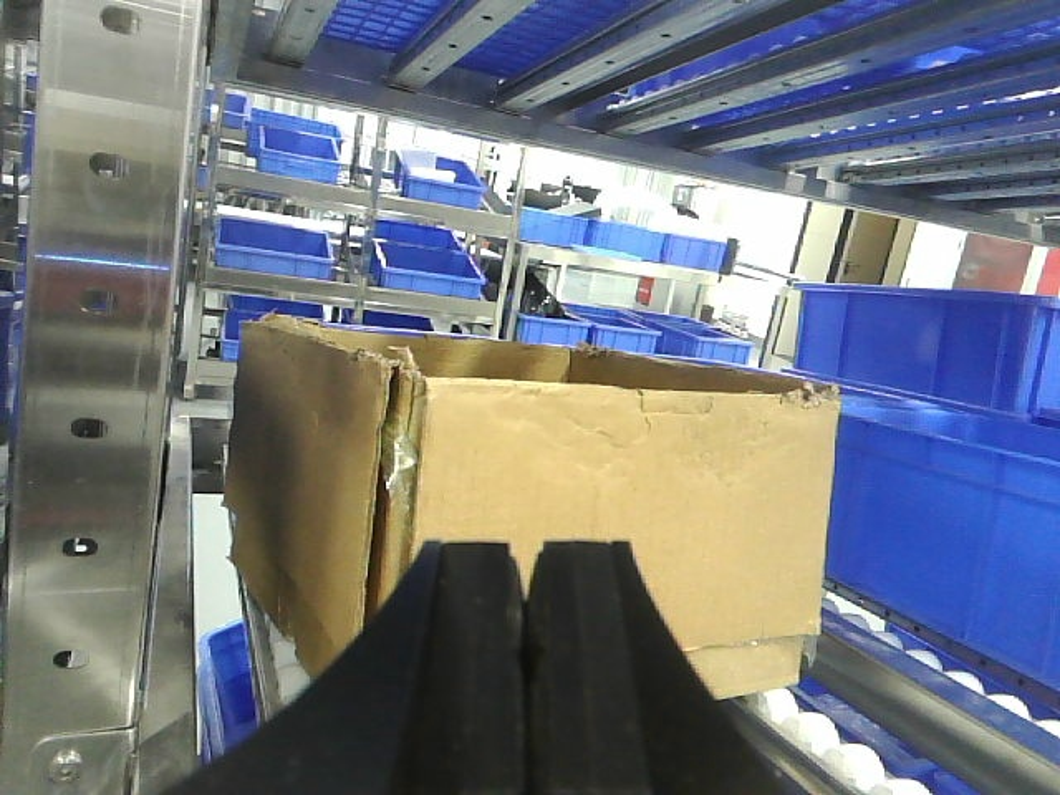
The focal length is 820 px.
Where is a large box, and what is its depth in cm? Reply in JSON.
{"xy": [613, 479], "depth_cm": 43.8}
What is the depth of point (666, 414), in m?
0.47
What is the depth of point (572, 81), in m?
0.90
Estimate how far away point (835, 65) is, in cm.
79.3
